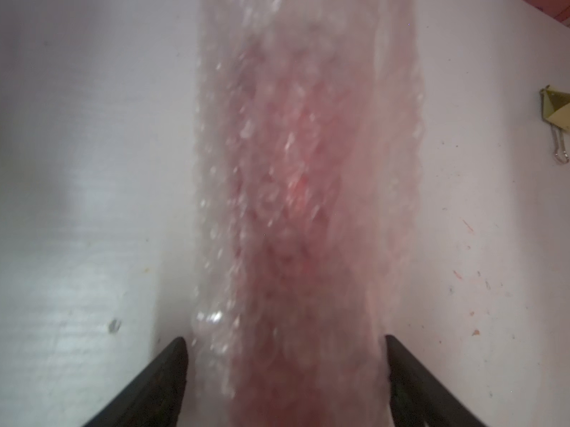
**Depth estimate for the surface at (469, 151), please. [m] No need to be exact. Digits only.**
0.19

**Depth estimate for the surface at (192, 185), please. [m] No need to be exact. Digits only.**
0.11

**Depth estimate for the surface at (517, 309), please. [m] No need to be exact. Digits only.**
0.19

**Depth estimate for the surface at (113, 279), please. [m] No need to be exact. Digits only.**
0.10

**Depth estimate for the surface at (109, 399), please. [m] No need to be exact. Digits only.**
0.10

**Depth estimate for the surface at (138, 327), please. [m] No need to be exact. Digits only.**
0.10

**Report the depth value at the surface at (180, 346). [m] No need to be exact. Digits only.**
0.08

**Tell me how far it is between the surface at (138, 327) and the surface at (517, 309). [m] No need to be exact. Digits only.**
0.26

